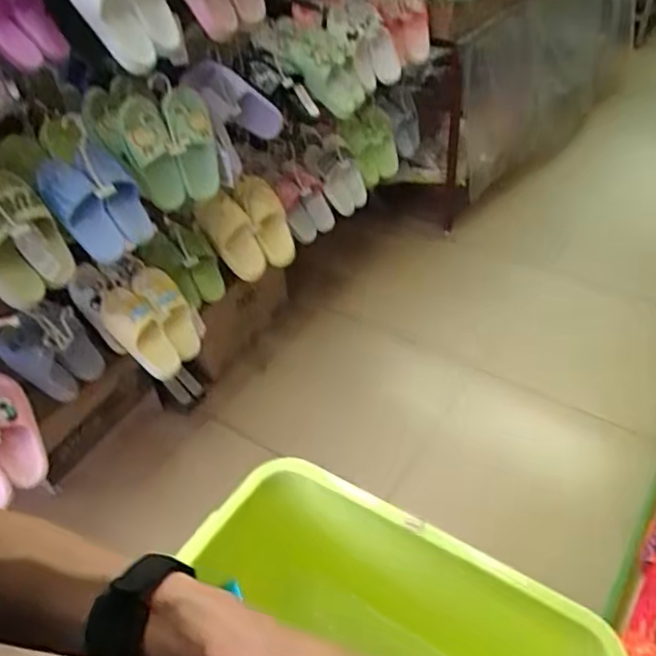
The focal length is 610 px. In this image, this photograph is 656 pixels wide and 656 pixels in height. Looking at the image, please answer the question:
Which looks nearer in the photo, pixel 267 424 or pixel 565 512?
pixel 565 512

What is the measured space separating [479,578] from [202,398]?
1197mm

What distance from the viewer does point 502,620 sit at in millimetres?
761

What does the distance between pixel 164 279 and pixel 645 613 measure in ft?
3.918

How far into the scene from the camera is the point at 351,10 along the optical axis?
1489 mm

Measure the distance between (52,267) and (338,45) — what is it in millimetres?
874

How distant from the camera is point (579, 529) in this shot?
174.9 cm

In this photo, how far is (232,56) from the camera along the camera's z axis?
4.446 ft

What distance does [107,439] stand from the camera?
1.699 meters

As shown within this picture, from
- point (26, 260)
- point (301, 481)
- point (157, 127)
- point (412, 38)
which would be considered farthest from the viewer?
point (412, 38)

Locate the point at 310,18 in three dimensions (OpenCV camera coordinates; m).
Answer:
(-0.044, -0.799, 1.576)

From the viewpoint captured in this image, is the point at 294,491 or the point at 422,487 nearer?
the point at 294,491

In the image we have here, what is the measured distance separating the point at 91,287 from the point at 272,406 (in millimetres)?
761

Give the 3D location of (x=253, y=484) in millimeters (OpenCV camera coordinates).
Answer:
(-100, 211, 821)

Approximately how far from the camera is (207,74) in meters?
1.347

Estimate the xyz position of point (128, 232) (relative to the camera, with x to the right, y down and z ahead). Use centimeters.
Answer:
(-39.5, -18.8, 121.1)

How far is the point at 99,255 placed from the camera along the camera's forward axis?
3.928 ft

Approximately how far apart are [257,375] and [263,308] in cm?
21.6

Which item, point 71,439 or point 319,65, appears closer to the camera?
point 319,65

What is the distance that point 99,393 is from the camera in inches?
66.39

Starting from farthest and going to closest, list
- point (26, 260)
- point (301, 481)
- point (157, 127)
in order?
point (157, 127) → point (26, 260) → point (301, 481)

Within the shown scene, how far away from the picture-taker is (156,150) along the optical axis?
1.273 m

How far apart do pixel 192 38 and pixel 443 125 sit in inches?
66.07
